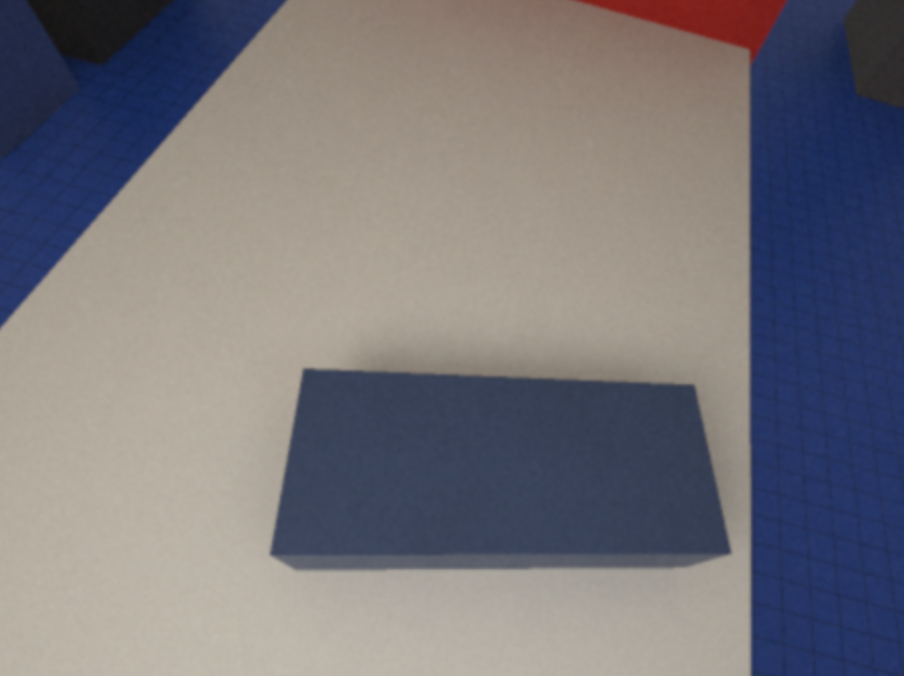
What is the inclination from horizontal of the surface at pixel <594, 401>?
approx. 0°

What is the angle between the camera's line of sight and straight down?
approx. 32°

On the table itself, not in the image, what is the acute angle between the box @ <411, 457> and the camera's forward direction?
approx. 87°

